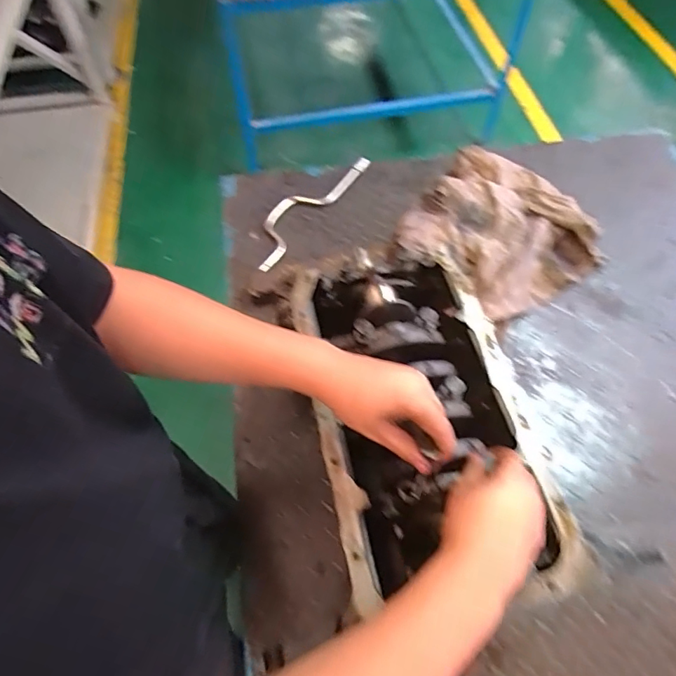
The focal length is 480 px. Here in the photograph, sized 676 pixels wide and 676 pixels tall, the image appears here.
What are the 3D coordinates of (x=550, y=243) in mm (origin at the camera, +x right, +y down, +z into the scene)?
(432, -192, 988)

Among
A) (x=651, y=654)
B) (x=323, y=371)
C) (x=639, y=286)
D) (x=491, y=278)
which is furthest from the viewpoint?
(x=639, y=286)

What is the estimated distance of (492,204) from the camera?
3.256 feet

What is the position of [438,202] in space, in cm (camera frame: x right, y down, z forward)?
(21.0, -28.3, 101.0)

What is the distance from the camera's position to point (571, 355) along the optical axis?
2.905 feet

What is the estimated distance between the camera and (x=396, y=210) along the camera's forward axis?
3.565 feet

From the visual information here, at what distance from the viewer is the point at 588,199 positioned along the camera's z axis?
1105mm

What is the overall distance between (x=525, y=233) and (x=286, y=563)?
750 mm

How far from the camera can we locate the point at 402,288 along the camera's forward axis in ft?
2.037

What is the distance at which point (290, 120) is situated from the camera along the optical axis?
1.932 m

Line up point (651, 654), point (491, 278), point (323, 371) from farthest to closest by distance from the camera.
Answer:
point (491, 278) → point (651, 654) → point (323, 371)

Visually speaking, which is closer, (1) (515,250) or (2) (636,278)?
(1) (515,250)

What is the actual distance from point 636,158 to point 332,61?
5.971 ft

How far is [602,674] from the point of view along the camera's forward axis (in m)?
0.632

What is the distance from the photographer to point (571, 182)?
1115 millimetres

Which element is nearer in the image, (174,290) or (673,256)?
(174,290)

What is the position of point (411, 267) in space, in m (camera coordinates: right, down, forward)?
(0.095, -0.092, 0.630)

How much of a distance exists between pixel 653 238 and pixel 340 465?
930 millimetres

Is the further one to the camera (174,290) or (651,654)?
(651,654)

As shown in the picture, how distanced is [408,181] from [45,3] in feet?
6.418

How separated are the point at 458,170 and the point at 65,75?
2.038 m

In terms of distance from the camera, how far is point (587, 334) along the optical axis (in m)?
0.907

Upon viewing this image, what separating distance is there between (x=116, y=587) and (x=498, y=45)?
9.211 feet
